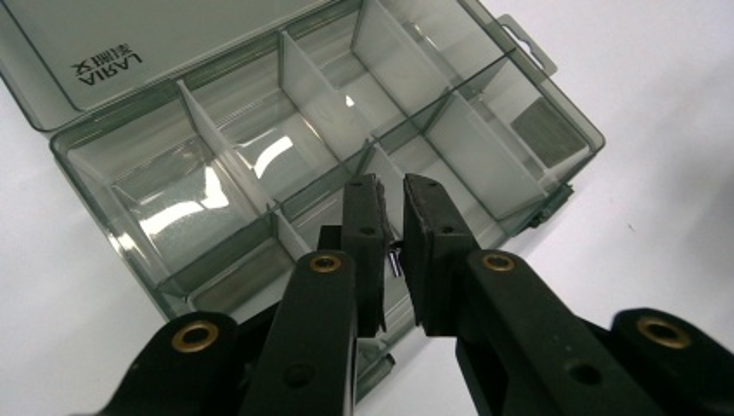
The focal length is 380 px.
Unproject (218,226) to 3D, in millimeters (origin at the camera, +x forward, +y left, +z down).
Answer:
(170, 67, 8)

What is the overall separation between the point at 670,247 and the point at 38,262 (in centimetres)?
32.1

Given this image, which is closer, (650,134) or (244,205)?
(244,205)

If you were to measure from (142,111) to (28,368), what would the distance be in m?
0.11

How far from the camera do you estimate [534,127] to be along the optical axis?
0.20 metres

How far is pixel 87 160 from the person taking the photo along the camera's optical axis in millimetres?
166

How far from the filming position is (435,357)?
0.17 meters

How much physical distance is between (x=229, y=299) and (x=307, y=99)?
0.320 ft

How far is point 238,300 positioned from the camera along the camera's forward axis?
0.16 m

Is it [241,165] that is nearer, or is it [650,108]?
[241,165]

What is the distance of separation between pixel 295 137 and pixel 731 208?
278 millimetres

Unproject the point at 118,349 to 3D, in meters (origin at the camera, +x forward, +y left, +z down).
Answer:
(0.148, 0.099, 0.056)

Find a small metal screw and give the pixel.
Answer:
(395, 257)

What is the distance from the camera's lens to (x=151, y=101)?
0.15 meters

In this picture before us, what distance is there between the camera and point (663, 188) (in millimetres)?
234

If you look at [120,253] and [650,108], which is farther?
[650,108]

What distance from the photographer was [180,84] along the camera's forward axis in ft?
0.47

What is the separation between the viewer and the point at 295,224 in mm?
177
